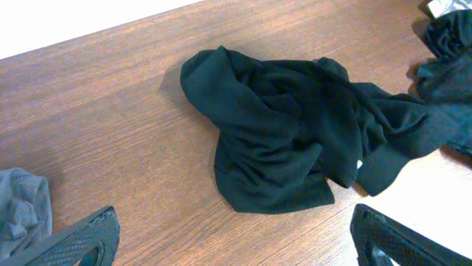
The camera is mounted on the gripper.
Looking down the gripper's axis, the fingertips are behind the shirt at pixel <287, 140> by 216 mm.
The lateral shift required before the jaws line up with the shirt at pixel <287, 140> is 68 mm right.
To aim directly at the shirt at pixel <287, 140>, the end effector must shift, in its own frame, down.
